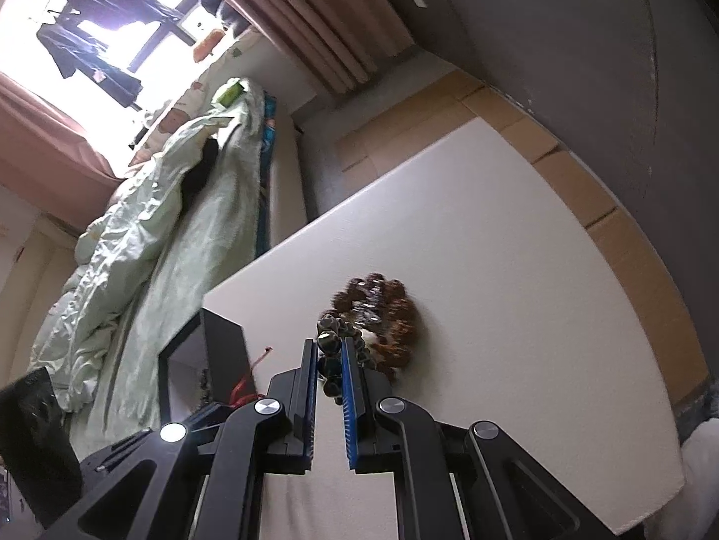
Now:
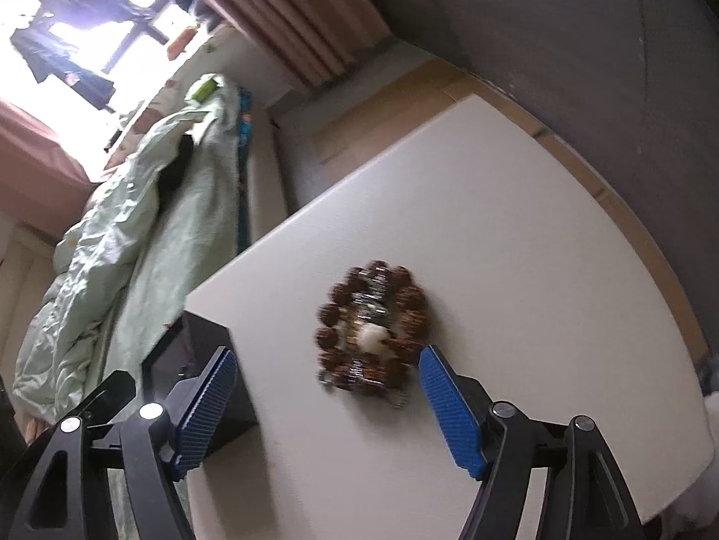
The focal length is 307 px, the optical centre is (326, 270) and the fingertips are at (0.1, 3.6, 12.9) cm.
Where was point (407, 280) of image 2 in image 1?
[400, 292]
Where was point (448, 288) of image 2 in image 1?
[436, 302]
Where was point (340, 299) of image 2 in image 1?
[340, 306]
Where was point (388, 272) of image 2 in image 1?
[383, 284]
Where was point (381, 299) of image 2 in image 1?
[375, 308]
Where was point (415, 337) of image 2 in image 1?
[402, 343]
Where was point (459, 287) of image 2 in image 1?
[445, 301]
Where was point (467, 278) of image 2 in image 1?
[453, 294]
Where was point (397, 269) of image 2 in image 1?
[391, 282]
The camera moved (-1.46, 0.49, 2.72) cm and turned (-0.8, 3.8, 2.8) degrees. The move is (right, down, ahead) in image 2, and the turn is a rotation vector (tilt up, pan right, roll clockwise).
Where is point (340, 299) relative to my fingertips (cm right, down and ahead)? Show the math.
Match in image 1: (340, 306)
Lens distortion: small
Without the rotation = (340, 306) rotated by (0.8, -3.8, -2.8) degrees = (321, 301)
Shift in x = 321 − 340 = -19 px
Pixels from centre = 321 − 326 = -5 px
Depth = (focal length × move right − pixels from centre × move ahead) / shift = (307 × (-1.46) − (-5) × 2.72) / (-19) = (-448.22 − (-13.6)) / (-19) = -434.62 / (-19) = 22.9 cm
Right of the camera = (x − centre x) × depth / focal length = (340 − 326) × 22.9 / 307 = 1.0 cm
Down from the camera = (y − centre y) × depth / focal length = (299 − 270) × 22.9 / 307 = 2.2 cm
From the fingertips = (right, down, depth) − fingertips = (1.0, 2.2, 22.9) − (0.1, 3.6, 12.9) = (0.9, -1.4, 10.0) cm
Between the fingers? no
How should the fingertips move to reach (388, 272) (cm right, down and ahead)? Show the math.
Match in image 1: (383, 284)
Lens distortion: small
Without the rotation = (383, 284) rotated by (0.8, -3.8, -2.8) degrees = (363, 277)
Shift in x = 363 − 388 = -25 px
Pixels from centre = 363 − 326 = 37 px
Depth = (focal length × move right − pixels from centre × move ahead) / shift = (307 × (-1.46) − 37 × 2.72) / (-25) = (-448.22 − 100.64) / (-25) = -548.86 / (-25) = 22.0 cm
Right of the camera = (x − centre x) × depth / focal length = (388 − 326) × 22.0 / 307 = 4.4 cm
Down from the camera = (y − centre y) × depth / focal length = (272 − 270) × 22.0 / 307 = 0.1 cm
From the fingertips = (right, down, depth) − fingertips = (4.4, 0.1, 22.0) − (0.1, 3.6, 12.9) = (4.3, -3.5, 9.1) cm
Between the fingers? no
